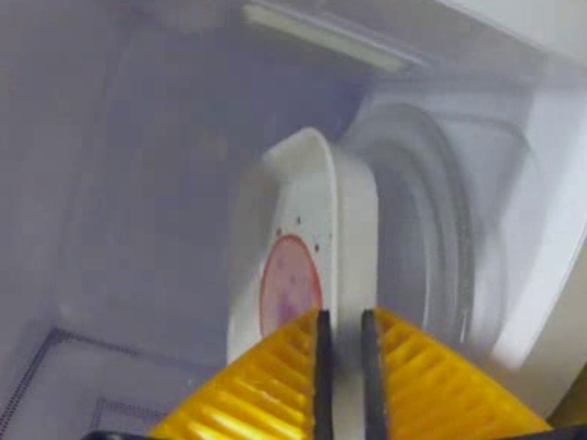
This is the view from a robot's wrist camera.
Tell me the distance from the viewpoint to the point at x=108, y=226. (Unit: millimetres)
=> The point at x=108, y=226 sits about 360mm away.
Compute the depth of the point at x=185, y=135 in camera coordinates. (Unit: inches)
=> 13.7in, roughly.
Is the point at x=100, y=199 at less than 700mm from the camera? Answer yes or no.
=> Yes.
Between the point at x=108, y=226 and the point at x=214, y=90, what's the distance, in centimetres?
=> About 14.6cm.
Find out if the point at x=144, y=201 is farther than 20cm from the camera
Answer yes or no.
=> Yes.
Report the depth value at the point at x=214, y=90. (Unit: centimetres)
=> Estimated at 34.0cm.
